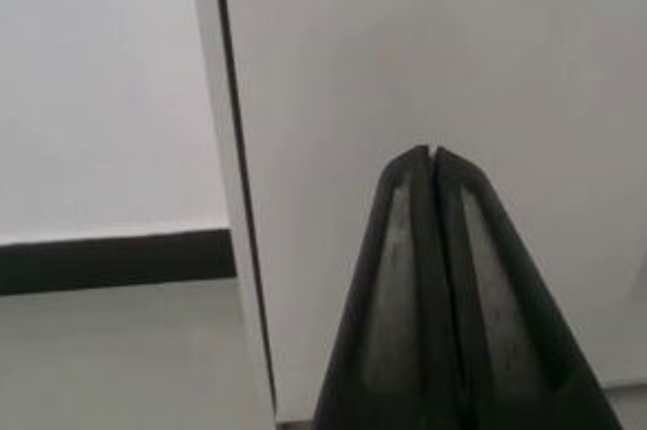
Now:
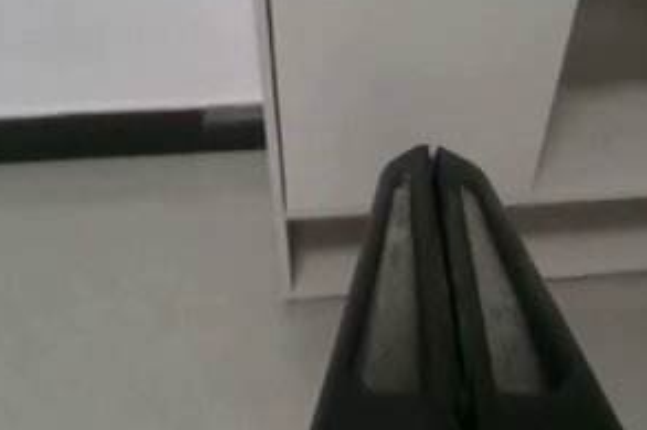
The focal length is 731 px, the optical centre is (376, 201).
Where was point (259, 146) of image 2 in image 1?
[240, 273]
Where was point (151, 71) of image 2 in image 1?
[102, 195]
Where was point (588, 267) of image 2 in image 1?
out of view
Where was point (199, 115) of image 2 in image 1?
[165, 242]
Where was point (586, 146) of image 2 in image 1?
out of view
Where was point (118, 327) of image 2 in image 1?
out of view
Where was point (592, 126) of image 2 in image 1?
out of view
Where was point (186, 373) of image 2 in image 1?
out of view
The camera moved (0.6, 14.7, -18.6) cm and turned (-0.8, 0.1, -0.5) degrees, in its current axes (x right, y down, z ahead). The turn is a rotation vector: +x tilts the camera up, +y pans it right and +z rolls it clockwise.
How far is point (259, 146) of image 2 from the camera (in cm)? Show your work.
Match in image 1: (240, 273)
Lens distortion: small
With the camera's turn undone = (240, 273) rotated by (0.8, -0.1, 0.5) degrees = (238, 262)
Parallax in y = 262 - 146 = 116 px
Pixels from centre = 262 - 201 = 61 px
Depth = (focal length * move down - pixels from centre * move ahead) / parallax = (731 * 14.7 - 61 * (-18.6)) / 116 = (10745.7 - (-1134.6)) / 116 = 11880.3 / 116 = 102.4 cm
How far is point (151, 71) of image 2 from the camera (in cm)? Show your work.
Match in image 1: (102, 195)
Lens distortion: small
With the camera's turn undone = (102, 195) rotated by (0.8, -0.1, 0.5) degrees = (101, 182)
Parallax in y = 182 - 71 = 111 px
Pixels from centre = 182 - 201 = -19 px
Depth = (focal length * move down - pixels from centre * move ahead) / parallax = (731 * 14.7 - (-19) * (-18.6)) / 111 = (10745.7 - 353.4) / 111 = 10392.3 / 111 = 93.6 cm
